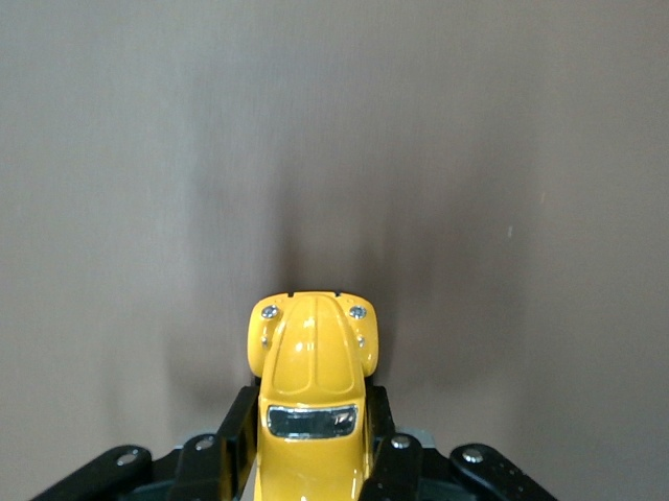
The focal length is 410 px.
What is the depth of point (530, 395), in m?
0.170
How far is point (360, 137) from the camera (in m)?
0.150
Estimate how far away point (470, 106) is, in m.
0.153
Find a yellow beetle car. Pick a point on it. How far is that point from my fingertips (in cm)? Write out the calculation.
Where the fingertips would meet: pixel (312, 407), depth ≈ 16.4 cm
Yellow beetle car: pixel (312, 339), depth ≈ 13.5 cm
Forward = object depth - fingertip depth = 13.5 - 16.4 = -2.9 cm
Right of the fingertips ≈ 0.2 cm
Down from the fingertips ≈ -3.4 cm
Distance = √(forward² + right² + down²) = √((-2.9)² + 0.2² + (-3.4)²) = 4.5 cm
